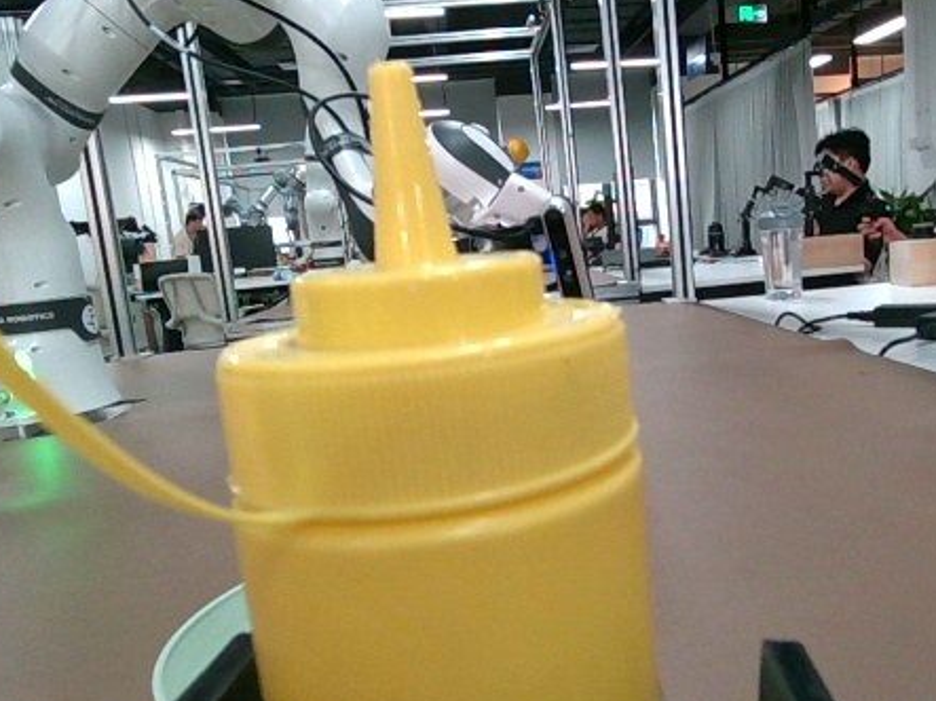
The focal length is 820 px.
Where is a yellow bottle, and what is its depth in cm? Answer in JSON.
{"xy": [453, 630], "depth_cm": 10.2}
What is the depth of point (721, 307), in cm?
161.5
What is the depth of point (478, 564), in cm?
10.1
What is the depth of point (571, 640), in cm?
10.9
